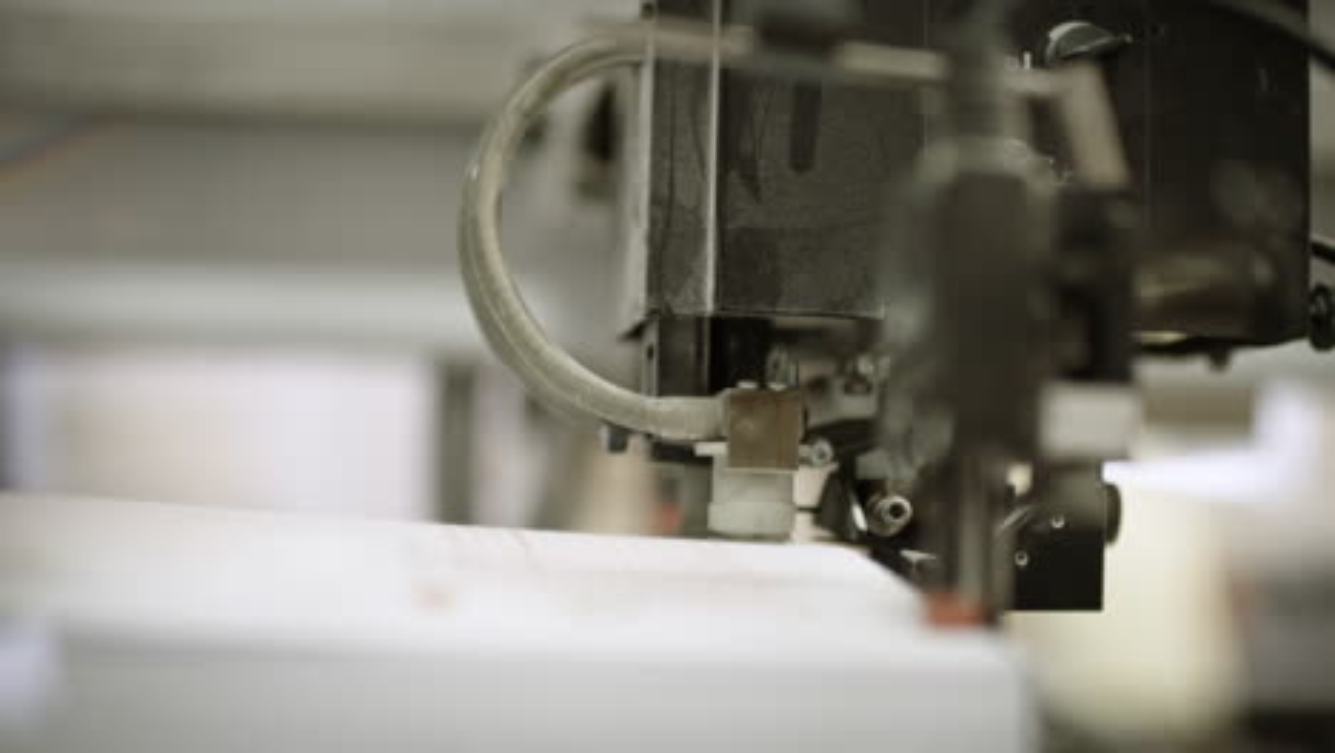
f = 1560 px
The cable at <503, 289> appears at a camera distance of 40.1 cm.
